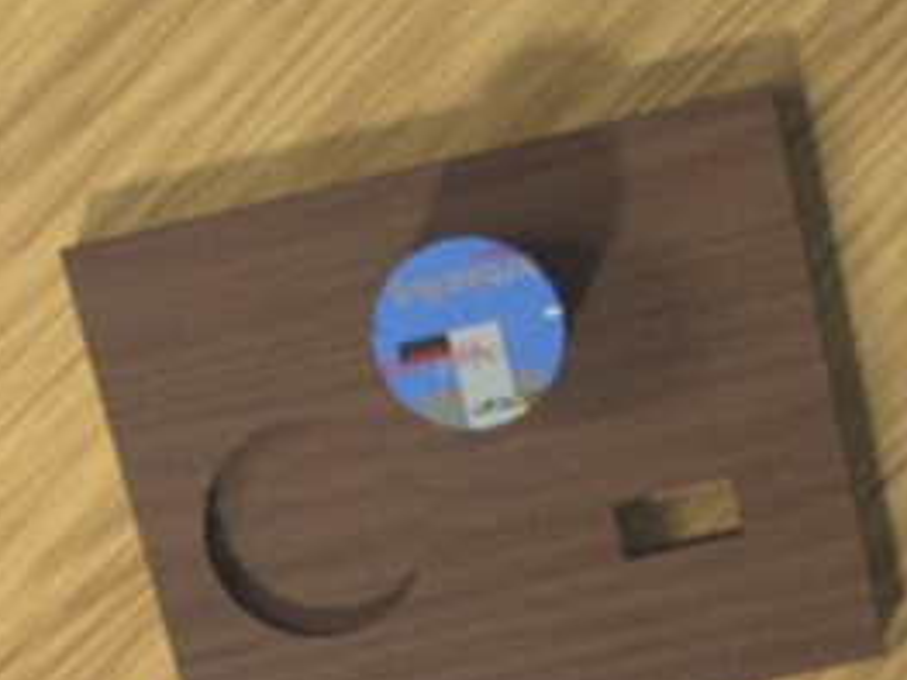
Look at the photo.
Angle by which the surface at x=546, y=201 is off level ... 0°
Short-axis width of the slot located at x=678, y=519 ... 12mm
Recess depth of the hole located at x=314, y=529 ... 4mm
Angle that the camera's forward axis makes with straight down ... 8°
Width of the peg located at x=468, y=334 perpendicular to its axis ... 34mm
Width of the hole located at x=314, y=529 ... 44mm
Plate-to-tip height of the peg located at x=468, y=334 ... 19mm
